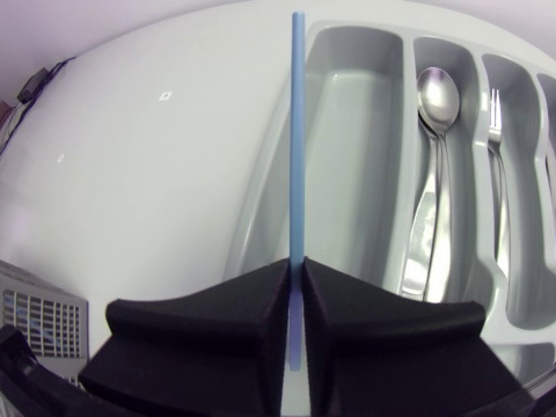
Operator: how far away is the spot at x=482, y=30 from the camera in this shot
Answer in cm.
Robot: About 23.2 cm
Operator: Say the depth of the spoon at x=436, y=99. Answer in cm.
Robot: About 17.8 cm
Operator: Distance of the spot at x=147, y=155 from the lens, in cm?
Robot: About 26.2 cm
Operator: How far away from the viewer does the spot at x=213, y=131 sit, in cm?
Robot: About 24.9 cm
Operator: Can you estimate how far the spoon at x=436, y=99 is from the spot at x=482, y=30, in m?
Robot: About 0.245 m
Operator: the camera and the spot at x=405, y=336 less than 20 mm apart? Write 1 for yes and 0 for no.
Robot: 0
